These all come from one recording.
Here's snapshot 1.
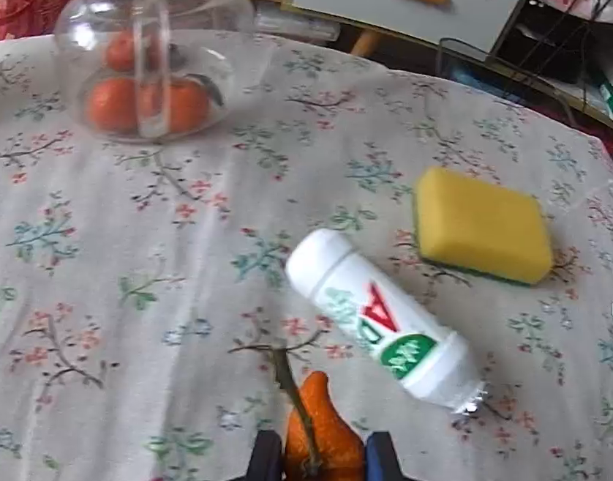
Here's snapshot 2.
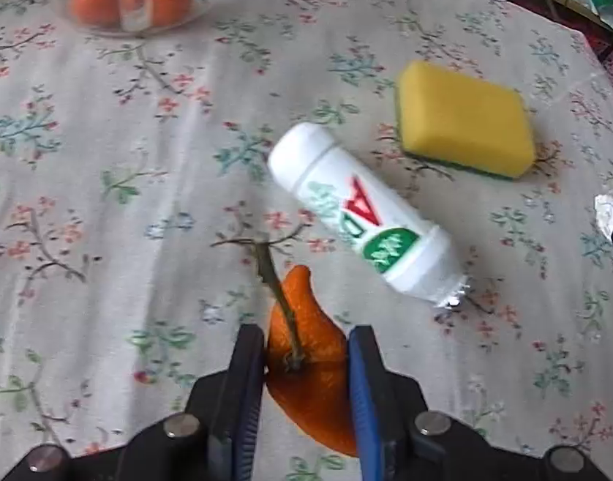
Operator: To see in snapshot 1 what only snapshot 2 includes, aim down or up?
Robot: down
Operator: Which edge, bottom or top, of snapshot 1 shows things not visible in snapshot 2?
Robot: top
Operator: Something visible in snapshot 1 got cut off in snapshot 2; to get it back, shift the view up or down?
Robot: up
